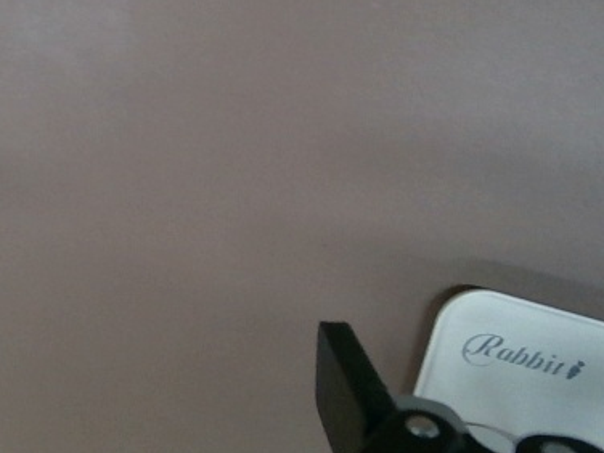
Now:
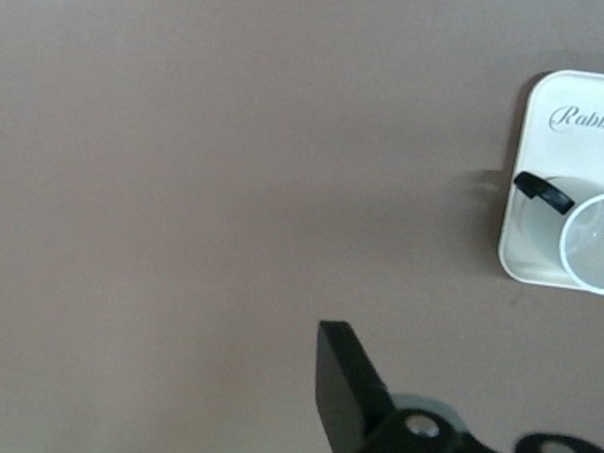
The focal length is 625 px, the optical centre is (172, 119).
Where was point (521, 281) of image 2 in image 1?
out of view
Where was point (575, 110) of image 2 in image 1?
[499, 340]
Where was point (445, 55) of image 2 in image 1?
[337, 244]
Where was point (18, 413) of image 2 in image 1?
out of view
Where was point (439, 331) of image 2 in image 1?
out of view
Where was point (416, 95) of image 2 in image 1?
[295, 289]
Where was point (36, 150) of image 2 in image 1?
out of view
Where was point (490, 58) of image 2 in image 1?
[394, 257]
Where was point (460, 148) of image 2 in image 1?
hidden
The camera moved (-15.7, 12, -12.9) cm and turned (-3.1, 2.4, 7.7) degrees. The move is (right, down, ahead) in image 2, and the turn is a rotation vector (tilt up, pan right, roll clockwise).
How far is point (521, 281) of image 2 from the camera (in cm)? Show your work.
Same point in image 1: out of view, so can't triangulate
Depth: about 65.0 cm
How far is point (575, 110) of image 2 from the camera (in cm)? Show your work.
Same point in image 1: (499, 340)
Lens distortion: small
Corrected for the turn = (499, 340) rotated by (3.1, -2.4, -7.7) degrees = (485, 256)
Disparity in y = 256 - 110 = 146 px
Pixels from centre = 256 - 119 = 137 px
Depth = (focal length * move down - pixels from centre * move ahead) / disparity = (625 * 12 - 137 * (-12.9)) / 146 = (7500 - (-1767.3)) / 146 = 9267.3 / 146 = 63.5 cm
